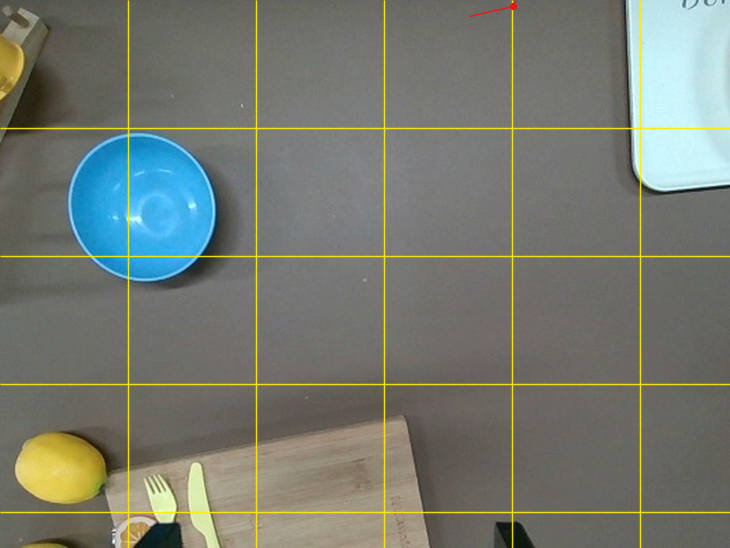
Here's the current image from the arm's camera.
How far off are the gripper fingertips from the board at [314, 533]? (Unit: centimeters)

44.0 cm.

